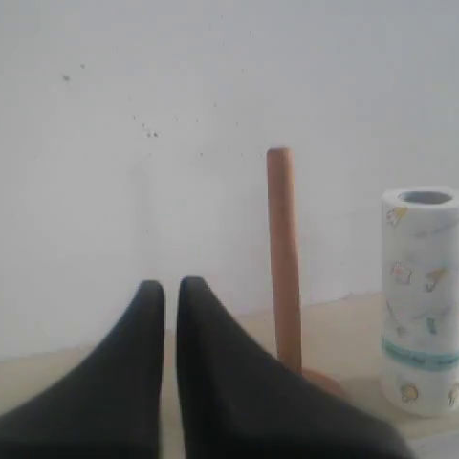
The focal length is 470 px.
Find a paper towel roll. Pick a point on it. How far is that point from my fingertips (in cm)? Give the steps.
Where the fingertips would meet: at (176, 333), depth ≈ 12.0 cm
Paper towel roll: at (426, 220), depth ≈ 46.2 cm
Ahead = object depth - fingertip depth = 46.2 - 12.0 = 34.2 cm
Right of the fingertips ≈ 24.7 cm
Down from the fingertips ≈ -2.0 cm
Straight-line distance = √(ahead² + right² + down²) = √(34.2² + 24.7² + (-2.0)²) = 42.2 cm
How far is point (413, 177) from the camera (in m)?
0.727
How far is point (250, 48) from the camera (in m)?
0.638
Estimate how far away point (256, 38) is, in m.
0.635
